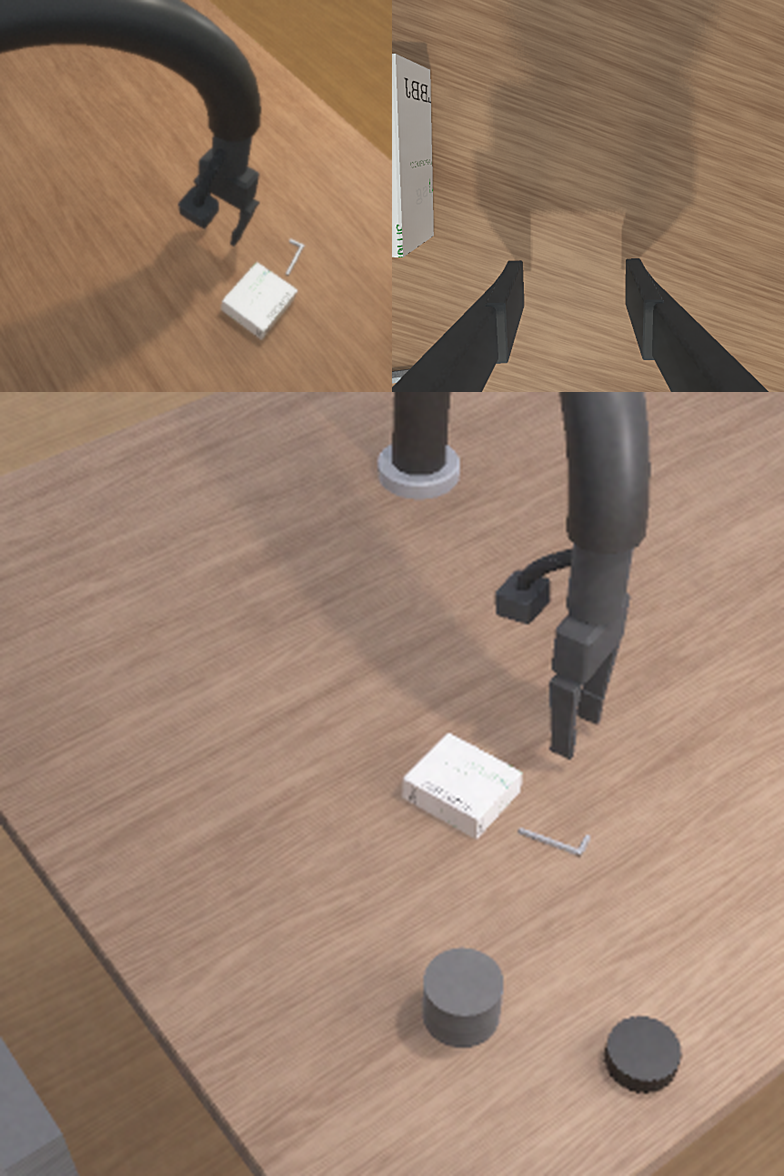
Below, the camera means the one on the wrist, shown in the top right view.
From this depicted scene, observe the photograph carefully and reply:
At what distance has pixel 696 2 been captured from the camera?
124 mm

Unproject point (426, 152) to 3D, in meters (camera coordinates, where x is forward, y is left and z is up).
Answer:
(0.126, 0.073, 0.020)

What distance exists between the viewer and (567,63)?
127 mm

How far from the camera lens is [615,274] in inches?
5.86

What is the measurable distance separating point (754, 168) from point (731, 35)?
63mm

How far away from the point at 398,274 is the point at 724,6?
0.659ft

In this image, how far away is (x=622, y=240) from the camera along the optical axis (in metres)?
0.145

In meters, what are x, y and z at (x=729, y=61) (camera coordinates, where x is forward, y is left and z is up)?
(0.130, -0.065, 0.062)

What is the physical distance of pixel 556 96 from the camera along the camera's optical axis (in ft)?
0.424

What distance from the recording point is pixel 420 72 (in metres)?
0.116

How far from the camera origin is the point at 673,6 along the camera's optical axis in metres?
0.124

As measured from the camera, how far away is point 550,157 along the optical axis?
0.135 meters

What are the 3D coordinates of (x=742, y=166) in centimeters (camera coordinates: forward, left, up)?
(14.1, -7.5, 1.5)

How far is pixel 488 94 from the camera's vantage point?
128mm
